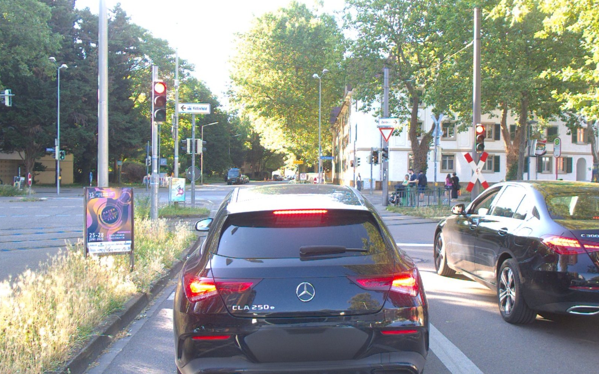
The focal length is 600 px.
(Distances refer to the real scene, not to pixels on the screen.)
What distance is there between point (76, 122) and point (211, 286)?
54.6m

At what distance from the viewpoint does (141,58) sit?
207 feet

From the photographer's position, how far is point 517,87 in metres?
35.6

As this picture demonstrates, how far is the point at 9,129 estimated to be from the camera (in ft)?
183

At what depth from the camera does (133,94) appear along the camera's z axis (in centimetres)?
6059

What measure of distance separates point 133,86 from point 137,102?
5.64 feet

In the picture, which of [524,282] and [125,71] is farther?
[125,71]

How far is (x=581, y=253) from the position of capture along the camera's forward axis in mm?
5402

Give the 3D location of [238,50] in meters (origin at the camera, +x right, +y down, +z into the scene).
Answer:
(-6.55, -14.05, 64.63)

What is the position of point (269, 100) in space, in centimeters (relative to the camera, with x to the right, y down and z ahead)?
(-312, -855, 6248)

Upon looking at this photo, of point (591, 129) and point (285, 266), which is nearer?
point (285, 266)

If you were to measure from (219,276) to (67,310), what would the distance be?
2261 millimetres

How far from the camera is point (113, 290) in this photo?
6.61m

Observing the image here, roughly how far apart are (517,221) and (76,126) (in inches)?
2209

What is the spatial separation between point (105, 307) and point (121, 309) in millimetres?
350

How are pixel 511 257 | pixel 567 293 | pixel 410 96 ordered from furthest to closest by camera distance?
pixel 410 96 → pixel 511 257 → pixel 567 293

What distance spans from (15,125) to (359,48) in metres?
31.8

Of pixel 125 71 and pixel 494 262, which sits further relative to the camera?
pixel 125 71

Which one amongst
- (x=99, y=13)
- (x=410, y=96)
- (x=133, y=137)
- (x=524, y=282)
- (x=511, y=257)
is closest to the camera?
(x=524, y=282)

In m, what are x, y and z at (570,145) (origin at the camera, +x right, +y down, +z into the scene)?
(27.76, -4.10, 61.91)

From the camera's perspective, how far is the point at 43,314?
5.43 meters

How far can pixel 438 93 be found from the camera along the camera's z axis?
119 feet

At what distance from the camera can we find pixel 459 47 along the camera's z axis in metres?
35.1
